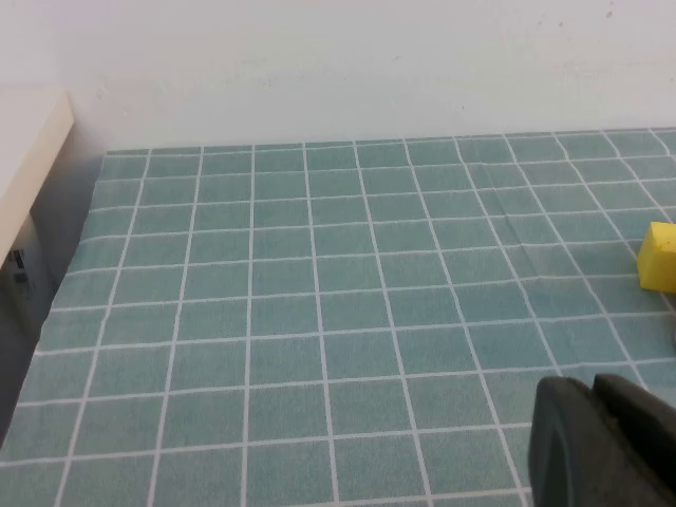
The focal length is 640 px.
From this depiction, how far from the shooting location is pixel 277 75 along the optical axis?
57.9 cm

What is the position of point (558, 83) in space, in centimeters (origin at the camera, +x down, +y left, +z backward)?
(-16.7, -20.4, -61.1)

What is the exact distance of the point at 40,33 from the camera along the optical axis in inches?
21.17

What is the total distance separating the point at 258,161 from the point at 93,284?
0.200 metres

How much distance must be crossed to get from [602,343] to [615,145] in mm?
277

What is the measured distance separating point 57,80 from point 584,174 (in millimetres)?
471

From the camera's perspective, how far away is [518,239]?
504mm

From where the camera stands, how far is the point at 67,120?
568 millimetres

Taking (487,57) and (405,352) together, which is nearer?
(405,352)

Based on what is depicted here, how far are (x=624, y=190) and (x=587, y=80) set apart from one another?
0.122 m

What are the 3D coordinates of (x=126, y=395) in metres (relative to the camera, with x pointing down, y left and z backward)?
(0.080, 0.127, -0.382)

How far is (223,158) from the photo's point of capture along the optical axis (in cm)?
59.5

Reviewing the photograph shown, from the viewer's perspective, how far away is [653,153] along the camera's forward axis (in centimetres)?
60.8

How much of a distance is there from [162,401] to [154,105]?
0.312 metres

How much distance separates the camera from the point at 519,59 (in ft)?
1.942

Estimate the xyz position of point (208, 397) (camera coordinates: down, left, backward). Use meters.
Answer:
(0.081, 0.078, -0.381)

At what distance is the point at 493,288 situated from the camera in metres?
0.457

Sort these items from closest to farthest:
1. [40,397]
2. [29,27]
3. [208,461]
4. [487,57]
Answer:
[208,461] < [40,397] < [29,27] < [487,57]

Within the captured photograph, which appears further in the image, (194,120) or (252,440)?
(194,120)

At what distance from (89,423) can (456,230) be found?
29.9cm

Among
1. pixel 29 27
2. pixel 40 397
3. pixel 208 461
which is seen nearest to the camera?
pixel 208 461

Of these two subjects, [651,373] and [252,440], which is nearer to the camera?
[252,440]

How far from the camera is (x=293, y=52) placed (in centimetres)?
56.8
